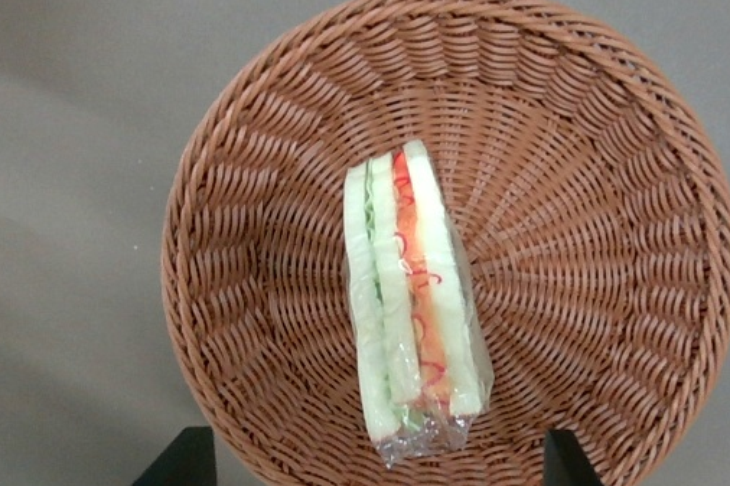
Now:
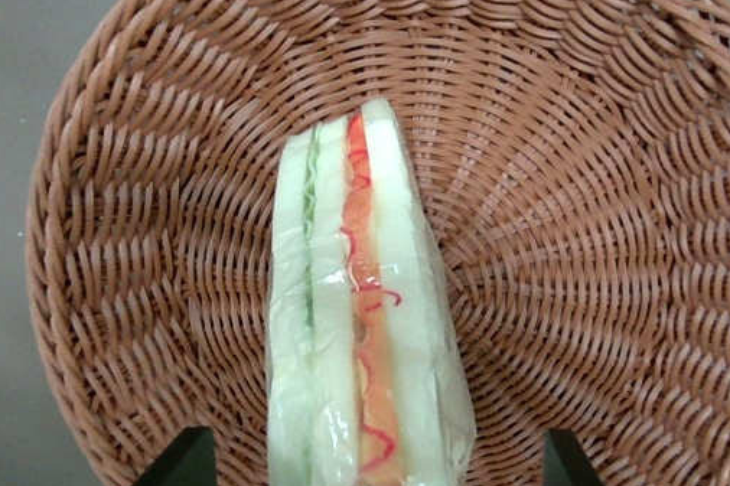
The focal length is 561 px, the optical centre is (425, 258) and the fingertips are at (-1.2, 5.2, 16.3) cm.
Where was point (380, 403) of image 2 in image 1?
[432, 345]
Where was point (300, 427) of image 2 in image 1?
[380, 362]
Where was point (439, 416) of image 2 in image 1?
[472, 354]
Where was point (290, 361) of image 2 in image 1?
[370, 321]
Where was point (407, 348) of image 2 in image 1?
[448, 309]
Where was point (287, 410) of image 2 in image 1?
[371, 352]
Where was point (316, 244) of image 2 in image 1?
[378, 245]
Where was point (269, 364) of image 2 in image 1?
[353, 326]
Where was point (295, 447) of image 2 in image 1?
[377, 376]
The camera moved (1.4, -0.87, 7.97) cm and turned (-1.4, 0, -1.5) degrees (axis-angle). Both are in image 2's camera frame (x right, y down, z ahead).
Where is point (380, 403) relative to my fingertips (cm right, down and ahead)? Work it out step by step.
Same point in image 1: (432, 345)
Lens distortion: small
Corrected for the turn = (432, 345) rotated by (1.4, 0, 1.5) degrees = (430, 331)
Disparity in y = 331 − 403 = -72 px
Pixels from centre = 331 − 258 = 73 px
Depth = (focal length × move down − pixels from centre × move ahead) / disparity = (561 × (-0.87) − 73 × 7.97) / (-72) = (-488.07 − 581.81) / (-72) = -1069.88 / (-72) = 14.9 cm
Right of the camera = (x − centre x) × depth / focal length = (380 − 425) × 14.9 / 561 = -1.2 cm
Down from the camera = (y − centre y) × depth / focal length = (403 − 258) × 14.9 / 561 = 3.9 cm
Offset = (right, down, depth) − fingertips = (-1.2, 3.9, 14.9) − (-1.2, 5.2, 16.3) = (0.0, -1.3, -1.4) cm
Between the fingers? maybe
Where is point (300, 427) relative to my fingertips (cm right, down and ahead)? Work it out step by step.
Same point in image 1: (380, 362)
Lens distortion: small
Corrected for the turn = (380, 362) rotated by (1.4, 0, 1.5) degrees = (378, 347)
Disparity in y = 347 − 427 = -80 px
Pixels from centre = 347 − 258 = 89 px
Depth = (focal length × move down − pixels from centre × move ahead) / disparity = (561 × (-0.87) − 89 × 7.97) / (-80) = (-488.07 − 709.33) / (-80) = -1197.4 / (-80) = 15.0 cm
Right of the camera = (x − centre x) × depth / focal length = (300 − 425) × 15.0 / 561 = -3.3 cm
Down from the camera = (y − centre y) × depth / focal length = (427 − 258) × 15.0 / 561 = 4.5 cm
Offset = (right, down, depth) − fingertips = (-3.3, 4.5, 15.0) − (-1.2, 5.2, 16.3) = (-2.1, -0.7, -1.3) cm
Between the fingers? maybe
